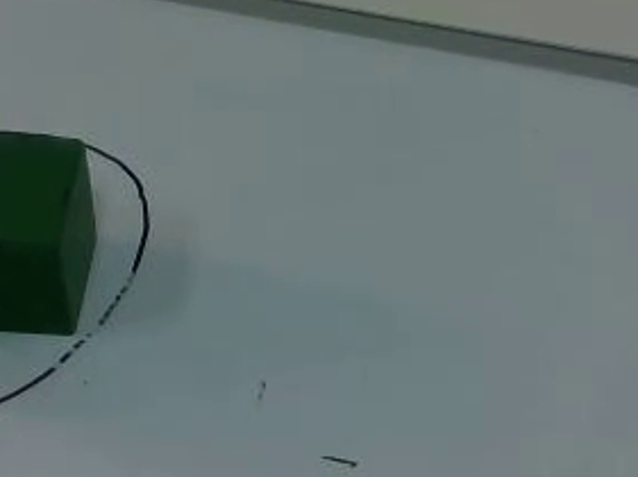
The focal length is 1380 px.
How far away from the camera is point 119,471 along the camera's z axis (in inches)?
17.37

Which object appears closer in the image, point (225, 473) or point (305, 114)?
point (225, 473)

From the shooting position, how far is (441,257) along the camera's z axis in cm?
50.9

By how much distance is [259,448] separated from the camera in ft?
1.472

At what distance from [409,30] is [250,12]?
0.229 feet

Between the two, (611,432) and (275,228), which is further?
(275,228)

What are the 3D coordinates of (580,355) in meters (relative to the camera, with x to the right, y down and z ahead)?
(0.090, 0.040, 0.479)

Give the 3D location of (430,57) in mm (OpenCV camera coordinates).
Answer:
(47, -76, 590)

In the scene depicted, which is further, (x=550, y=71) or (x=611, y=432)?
(x=550, y=71)

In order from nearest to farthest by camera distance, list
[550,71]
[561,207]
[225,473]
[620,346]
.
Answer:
[225,473] → [620,346] → [561,207] → [550,71]

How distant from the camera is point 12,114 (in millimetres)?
560

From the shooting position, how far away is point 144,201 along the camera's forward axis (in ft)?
1.731

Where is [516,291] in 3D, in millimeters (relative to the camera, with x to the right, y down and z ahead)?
(71, 19, 499)

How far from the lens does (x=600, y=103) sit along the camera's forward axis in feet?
1.874

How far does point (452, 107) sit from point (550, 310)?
0.112 m

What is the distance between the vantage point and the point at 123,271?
502mm

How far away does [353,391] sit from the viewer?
0.466 m

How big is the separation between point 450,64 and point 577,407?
0.181 metres

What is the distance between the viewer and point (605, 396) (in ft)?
1.533

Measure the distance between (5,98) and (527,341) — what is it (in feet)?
0.776

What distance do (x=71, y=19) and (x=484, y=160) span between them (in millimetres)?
193

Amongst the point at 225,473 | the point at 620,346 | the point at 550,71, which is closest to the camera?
the point at 225,473

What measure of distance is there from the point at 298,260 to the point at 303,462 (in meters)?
0.090
